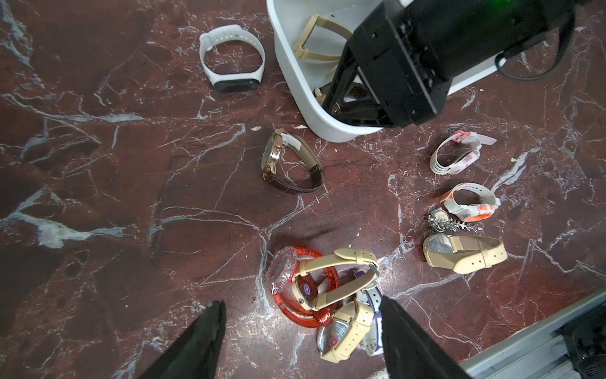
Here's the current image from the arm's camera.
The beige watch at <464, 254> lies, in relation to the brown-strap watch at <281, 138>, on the right side of it in the image.
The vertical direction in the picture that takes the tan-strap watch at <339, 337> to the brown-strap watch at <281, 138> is up.
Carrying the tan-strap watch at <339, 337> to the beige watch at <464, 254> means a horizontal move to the right in the frame.
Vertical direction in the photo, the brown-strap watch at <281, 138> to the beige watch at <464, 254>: down.
